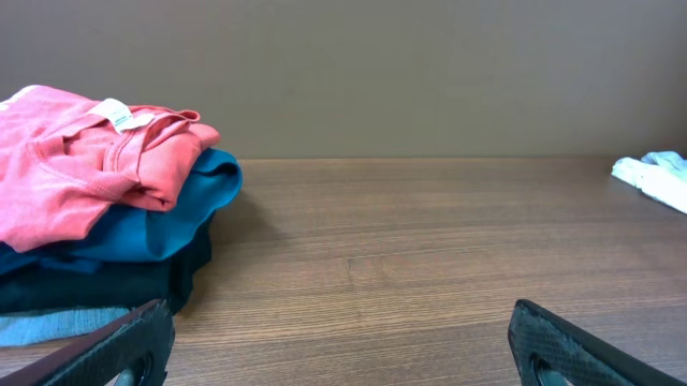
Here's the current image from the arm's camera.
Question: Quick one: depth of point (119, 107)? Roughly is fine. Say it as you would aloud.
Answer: Thirty-three centimetres.

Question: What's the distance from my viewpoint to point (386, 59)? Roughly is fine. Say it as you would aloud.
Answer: Fifty-six centimetres.

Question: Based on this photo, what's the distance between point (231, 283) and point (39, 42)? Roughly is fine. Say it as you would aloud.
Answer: Forty-five centimetres.

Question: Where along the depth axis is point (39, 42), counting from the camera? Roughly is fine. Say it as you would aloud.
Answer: Forty-eight centimetres.

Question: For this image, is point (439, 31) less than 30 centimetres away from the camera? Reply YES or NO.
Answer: NO.

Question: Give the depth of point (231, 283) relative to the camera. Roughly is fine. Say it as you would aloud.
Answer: Thirty-five centimetres.

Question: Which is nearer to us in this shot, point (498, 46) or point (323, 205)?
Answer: Point (323, 205).

